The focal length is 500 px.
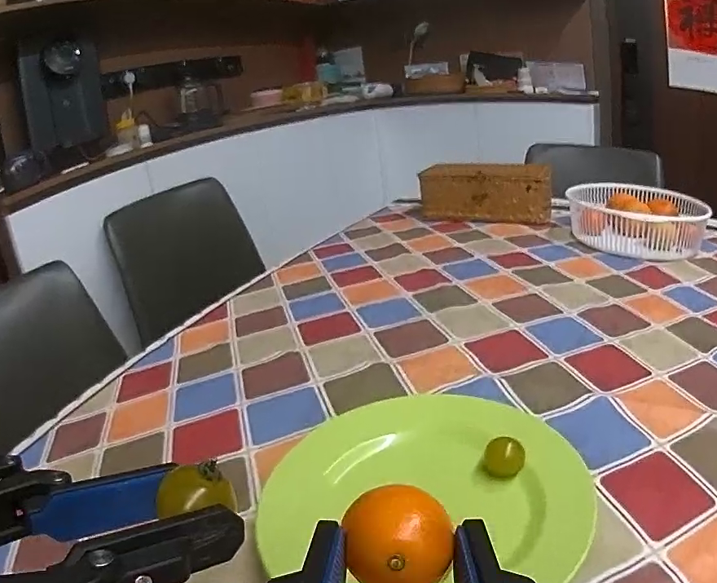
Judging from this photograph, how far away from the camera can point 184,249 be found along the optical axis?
1164mm

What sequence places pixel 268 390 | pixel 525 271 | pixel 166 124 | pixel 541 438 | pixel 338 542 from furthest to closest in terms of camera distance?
pixel 166 124, pixel 525 271, pixel 268 390, pixel 541 438, pixel 338 542

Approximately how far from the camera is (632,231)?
72.0cm

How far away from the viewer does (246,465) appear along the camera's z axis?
0.38 m

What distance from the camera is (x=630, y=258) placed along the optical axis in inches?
27.78

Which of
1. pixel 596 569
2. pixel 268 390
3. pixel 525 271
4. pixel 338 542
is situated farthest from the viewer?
pixel 525 271

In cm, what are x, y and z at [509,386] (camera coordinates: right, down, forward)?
(13.5, 8.3, 43.0)

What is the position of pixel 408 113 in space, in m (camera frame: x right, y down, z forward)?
(0.196, -0.760, 2.033)

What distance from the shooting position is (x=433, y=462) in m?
0.34

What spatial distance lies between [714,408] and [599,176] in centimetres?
92.9

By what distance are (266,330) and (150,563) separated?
51.7cm

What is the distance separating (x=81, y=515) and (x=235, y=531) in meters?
0.05

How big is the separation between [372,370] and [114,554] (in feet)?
1.29

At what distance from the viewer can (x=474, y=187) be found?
944mm

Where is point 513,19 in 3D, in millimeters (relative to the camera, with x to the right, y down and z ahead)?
(627, -1220, 1897)

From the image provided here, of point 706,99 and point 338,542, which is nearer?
point 338,542

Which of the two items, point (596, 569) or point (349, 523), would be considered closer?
point (349, 523)

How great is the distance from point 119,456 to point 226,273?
0.85m

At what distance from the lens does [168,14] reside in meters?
1.55

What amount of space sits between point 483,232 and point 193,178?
805mm

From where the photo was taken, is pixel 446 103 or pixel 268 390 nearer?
pixel 268 390

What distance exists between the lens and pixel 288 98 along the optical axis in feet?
6.59

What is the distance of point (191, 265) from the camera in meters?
1.17
